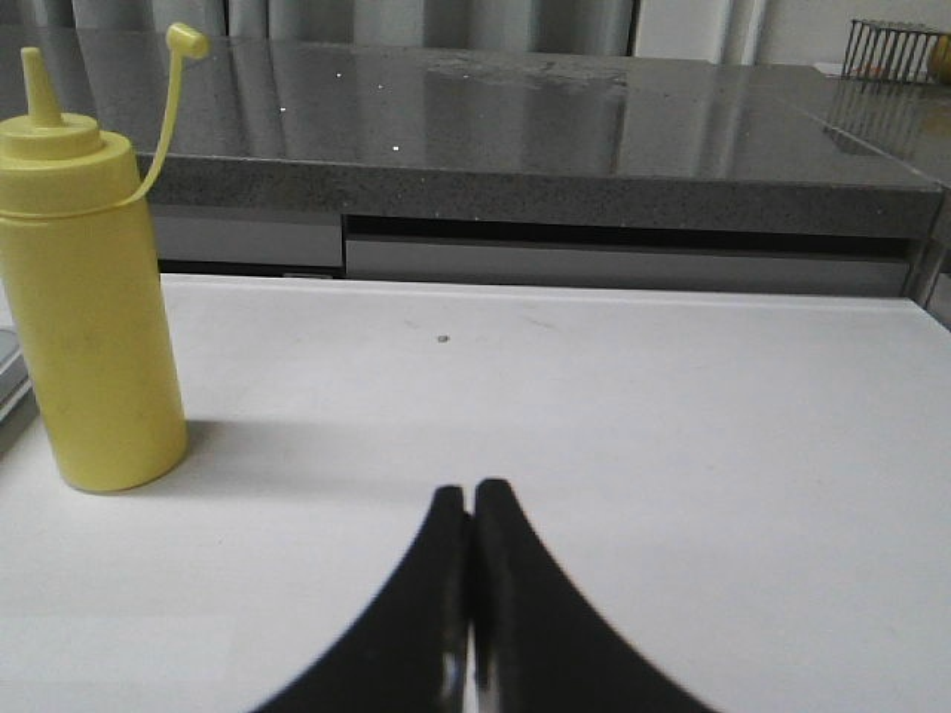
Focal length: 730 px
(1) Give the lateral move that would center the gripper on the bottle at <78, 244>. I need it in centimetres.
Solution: Left 16.1 centimetres.
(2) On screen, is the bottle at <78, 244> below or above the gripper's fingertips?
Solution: Above.
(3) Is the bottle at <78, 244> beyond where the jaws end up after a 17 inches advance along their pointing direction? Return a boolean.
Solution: False
